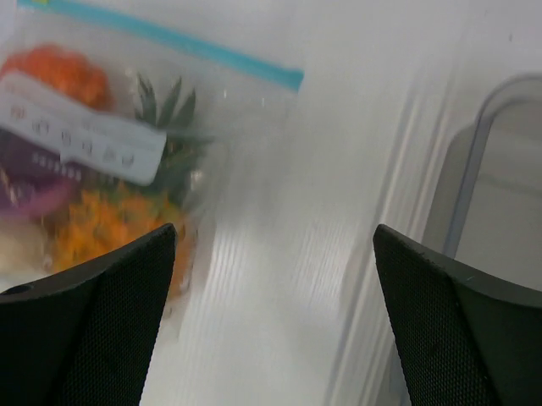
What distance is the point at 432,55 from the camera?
0.326 m

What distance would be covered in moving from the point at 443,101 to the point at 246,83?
7.72 inches

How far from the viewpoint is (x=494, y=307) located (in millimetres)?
68

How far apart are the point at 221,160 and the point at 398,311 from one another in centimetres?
23.2

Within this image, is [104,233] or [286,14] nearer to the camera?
[104,233]

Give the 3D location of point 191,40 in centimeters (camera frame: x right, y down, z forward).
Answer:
(-7.9, -15.6, 31.3)

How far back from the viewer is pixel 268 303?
323 mm

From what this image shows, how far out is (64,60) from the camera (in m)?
0.269

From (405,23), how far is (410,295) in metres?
0.310

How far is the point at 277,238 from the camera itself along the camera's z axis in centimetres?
32.2

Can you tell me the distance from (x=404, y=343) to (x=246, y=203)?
0.726 feet

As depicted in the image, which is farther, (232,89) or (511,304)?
(232,89)

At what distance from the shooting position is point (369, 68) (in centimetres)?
32.2

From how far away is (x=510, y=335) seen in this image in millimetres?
63

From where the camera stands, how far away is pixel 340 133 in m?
0.322

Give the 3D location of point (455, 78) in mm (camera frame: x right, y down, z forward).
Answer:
(180, -126, 327)

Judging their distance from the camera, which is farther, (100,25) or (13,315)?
(100,25)

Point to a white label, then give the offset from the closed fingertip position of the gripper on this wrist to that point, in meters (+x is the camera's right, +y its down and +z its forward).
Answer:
(80,127), offset (-0.143, -0.074, 0.095)
